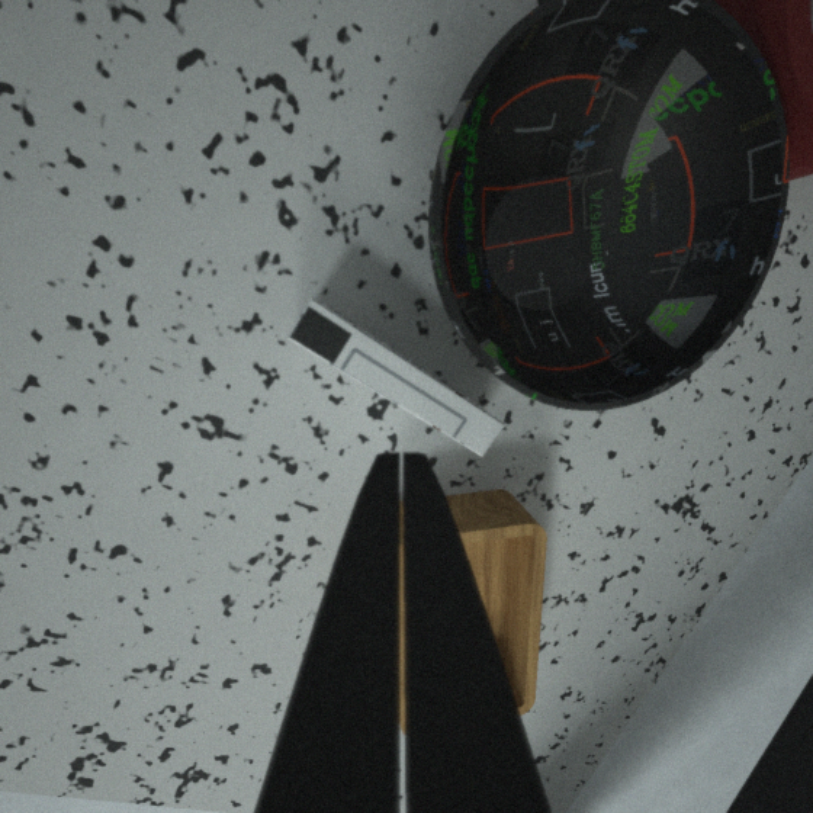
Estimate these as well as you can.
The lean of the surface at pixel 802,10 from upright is 90 deg.
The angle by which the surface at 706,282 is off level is 66 deg.
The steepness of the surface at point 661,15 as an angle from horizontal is 83 deg.
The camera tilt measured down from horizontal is 72 deg.
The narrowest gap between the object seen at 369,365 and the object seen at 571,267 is 1.5 cm.
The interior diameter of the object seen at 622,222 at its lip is 11.1 cm.
